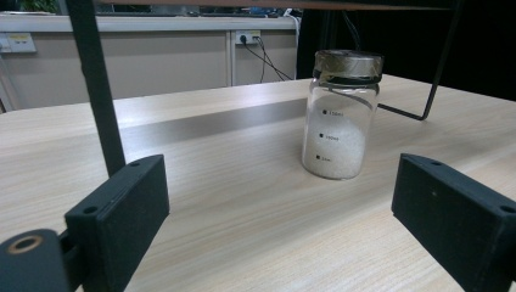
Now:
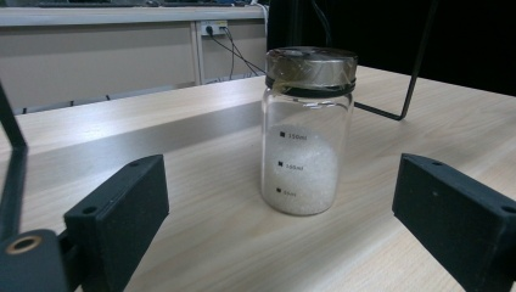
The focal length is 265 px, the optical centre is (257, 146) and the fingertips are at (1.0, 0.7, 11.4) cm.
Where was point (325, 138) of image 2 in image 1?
[358, 116]
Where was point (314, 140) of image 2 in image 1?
[349, 117]
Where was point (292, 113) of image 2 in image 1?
[333, 96]
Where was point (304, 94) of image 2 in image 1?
[343, 82]
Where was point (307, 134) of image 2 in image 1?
[343, 112]
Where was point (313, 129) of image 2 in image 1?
[348, 109]
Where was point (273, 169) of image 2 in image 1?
[314, 140]
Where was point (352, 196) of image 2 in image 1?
[375, 170]
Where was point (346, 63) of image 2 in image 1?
[375, 61]
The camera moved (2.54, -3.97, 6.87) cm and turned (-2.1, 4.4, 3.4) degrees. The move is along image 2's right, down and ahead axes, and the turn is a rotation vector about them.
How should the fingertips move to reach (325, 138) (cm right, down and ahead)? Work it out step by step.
Match in image 1: (358, 116)
Lens distortion: small
Without the rotation = (358, 116) rotated by (2.1, -4.4, -3.4) degrees = (334, 102)
Disparity in y = 102 - 138 = -36 px
Pixels from centre = 102 - 146 = -44 px
Depth = (focal length * move down - pixels from centre * move ahead) / disparity = (265 * (-3.97) - (-44) * 6.87) / (-36) = (-1052.05 - (-302.28)) / (-36) = -749.77 / (-36) = 20.8 cm
Right of the camera = (x - centre x) * depth / focal length = (325 - 257) * 20.8 / 265 = 5.3 cm
Down from the camera = (y - centre y) * depth / focal length = (138 - 146) * 20.8 / 265 = -0.6 cm
From the fingertips = (right, down, depth) - fingertips = (5.3, -0.6, 20.8) - (1.0, 0.7, 11.4) = (4.3, -1.3, 9.4) cm
Is that point where the fingertips would close? no
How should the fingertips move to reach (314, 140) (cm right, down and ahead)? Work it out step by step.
Match in image 1: (349, 117)
Lens distortion: small
Without the rotation = (349, 117) rotated by (2.1, -4.4, -3.4) degrees = (325, 103)
Disparity in y = 103 - 140 = -37 px
Pixels from centre = 103 - 146 = -43 px
Depth = (focal length * move down - pixels from centre * move ahead) / disparity = (265 * (-3.97) - (-43) * 6.87) / (-37) = (-1052.05 - (-295.41)) / (-37) = -756.64 / (-37) = 20.4 cm
Right of the camera = (x - centre x) * depth / focal length = (314 - 257) * 20.4 / 265 = 4.4 cm
Down from the camera = (y - centre y) * depth / focal length = (140 - 146) * 20.4 / 265 = -0.5 cm
From the fingertips = (right, down, depth) - fingertips = (4.4, -0.5, 20.4) - (1.0, 0.7, 11.4) = (3.4, -1.2, 9.0) cm
Is that point where the fingertips would close? no
